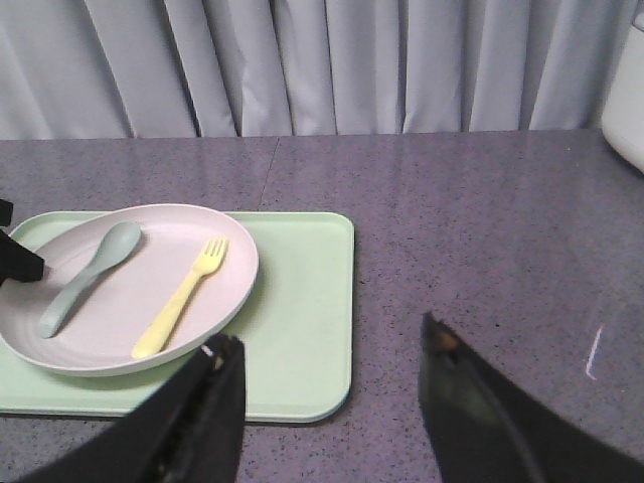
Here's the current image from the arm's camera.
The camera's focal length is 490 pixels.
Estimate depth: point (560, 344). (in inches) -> About 15.8 inches.
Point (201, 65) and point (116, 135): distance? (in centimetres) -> I'd say 19.2 centimetres.
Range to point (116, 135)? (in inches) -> It's about 31.3 inches away.
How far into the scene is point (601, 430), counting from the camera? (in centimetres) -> Close to 33.8 centimetres.
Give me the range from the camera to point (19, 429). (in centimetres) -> Maybe 35.7 centimetres.
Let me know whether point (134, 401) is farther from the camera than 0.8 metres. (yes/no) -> No.
